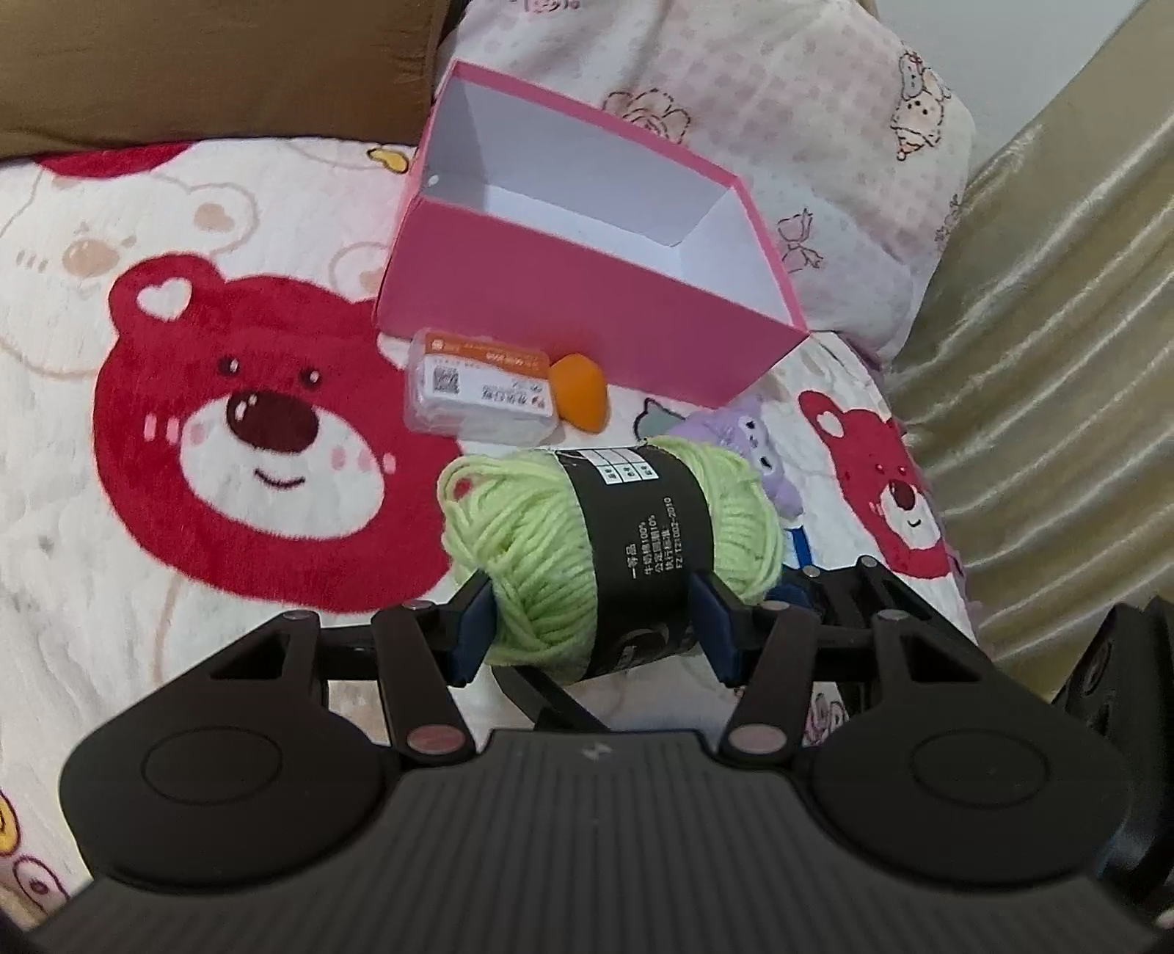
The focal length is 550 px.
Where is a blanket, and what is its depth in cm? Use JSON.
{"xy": [219, 470], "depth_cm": 22.6}
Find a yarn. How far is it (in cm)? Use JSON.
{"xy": [608, 547], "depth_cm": 14.1}
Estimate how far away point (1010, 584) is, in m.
0.652
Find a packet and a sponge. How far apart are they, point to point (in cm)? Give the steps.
Packet: pixel (478, 386), depth ≈ 30.4 cm
Sponge: pixel (580, 386), depth ≈ 34.3 cm
Difference across the image ≈ 5.7 cm
Depth difference = 34.3 − 30.4 = 3.9 cm
Total distance = √(difference across the image² + depth difference²) = √(5.7² + 3.9²) = 6.9 cm
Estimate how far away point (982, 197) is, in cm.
71.3
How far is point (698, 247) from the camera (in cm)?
49.9
